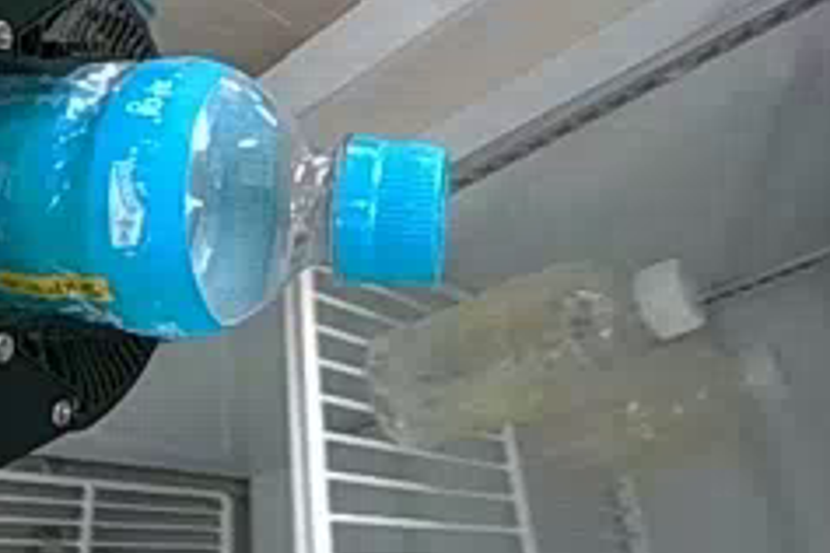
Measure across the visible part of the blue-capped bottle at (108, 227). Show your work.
True size ≈ 5.2 cm
Edges: (108, 64), (108, 320)
Apparent size = 320 - 64 = 256 px
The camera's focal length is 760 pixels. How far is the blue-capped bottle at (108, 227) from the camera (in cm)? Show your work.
Depth = focal length · true size / apparent size = 760 · 5.2 / 256 = 15.4 cm
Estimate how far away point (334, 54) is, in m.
0.33
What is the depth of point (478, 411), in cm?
34.3
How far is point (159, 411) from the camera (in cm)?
60.7
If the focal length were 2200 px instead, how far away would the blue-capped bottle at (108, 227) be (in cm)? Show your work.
Depth = focal length · true size / apparent size = 2200 · 5.2 / 256 = 44.7 cm
